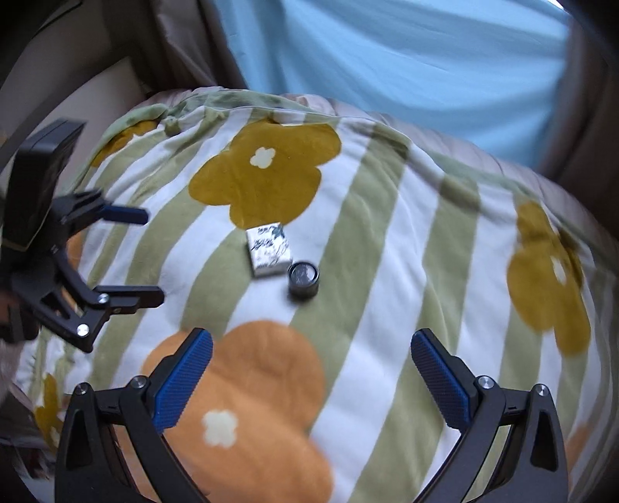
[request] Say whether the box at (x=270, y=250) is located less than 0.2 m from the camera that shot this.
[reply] No.
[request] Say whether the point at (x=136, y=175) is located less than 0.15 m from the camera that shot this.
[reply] No.
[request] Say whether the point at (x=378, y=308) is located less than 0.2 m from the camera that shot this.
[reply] No.
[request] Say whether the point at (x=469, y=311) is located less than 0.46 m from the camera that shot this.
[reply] Yes.
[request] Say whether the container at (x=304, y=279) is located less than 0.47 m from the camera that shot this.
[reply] Yes.
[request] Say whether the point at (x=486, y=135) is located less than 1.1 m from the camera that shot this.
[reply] Yes.
